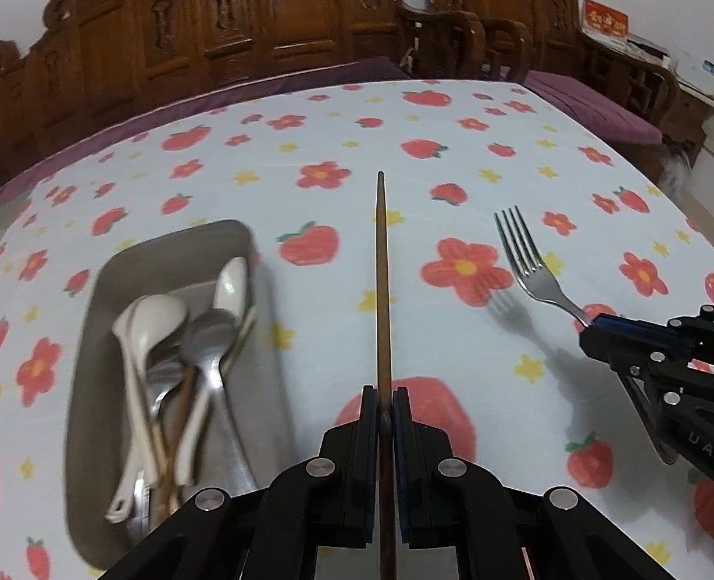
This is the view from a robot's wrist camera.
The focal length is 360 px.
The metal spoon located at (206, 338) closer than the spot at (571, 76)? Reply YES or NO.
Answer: YES
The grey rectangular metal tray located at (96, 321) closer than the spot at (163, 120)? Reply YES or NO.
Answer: YES
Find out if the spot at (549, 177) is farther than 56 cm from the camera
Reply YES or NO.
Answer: NO
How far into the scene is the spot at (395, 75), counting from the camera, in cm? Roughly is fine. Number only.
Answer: 93
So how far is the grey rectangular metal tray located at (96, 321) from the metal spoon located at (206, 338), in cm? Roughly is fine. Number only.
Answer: 8
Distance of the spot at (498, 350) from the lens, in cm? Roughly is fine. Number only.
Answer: 22
